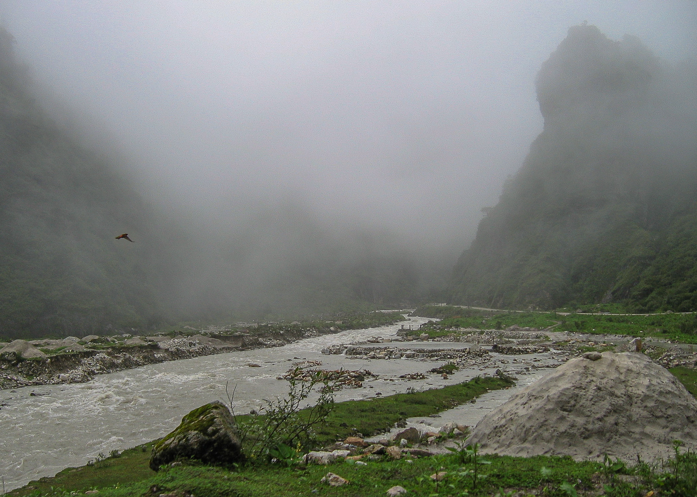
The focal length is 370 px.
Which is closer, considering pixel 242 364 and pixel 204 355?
pixel 242 364

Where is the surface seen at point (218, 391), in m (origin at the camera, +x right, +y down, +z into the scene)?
(-10.19, 11.22, 29.22)

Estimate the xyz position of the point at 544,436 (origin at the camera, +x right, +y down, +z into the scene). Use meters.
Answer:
(5.80, 5.58, 11.04)

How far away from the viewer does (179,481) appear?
25.8 feet

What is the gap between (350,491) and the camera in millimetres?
8125

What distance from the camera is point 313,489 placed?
320 inches

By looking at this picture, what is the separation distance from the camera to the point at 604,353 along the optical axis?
1326 cm

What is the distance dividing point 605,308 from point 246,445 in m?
90.2

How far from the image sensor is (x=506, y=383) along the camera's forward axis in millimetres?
29500

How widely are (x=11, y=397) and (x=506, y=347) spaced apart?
54711mm

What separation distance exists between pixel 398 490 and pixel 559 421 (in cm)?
640

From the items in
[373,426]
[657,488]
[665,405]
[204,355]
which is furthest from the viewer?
[204,355]

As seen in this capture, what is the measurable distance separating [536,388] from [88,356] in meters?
45.1

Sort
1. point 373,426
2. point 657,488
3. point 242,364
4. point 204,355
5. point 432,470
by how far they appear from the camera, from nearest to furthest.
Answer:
point 657,488 → point 432,470 → point 373,426 → point 242,364 → point 204,355

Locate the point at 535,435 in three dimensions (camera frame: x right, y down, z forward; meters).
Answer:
(5.61, 5.60, 11.18)

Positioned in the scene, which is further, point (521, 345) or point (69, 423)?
point (521, 345)

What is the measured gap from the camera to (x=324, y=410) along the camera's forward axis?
13906mm

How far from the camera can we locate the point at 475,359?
148 ft

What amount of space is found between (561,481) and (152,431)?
19766 mm

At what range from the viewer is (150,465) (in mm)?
10148

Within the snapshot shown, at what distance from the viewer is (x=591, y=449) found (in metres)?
10.4

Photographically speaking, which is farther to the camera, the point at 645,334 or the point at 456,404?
the point at 645,334

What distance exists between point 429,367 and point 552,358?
1538 centimetres
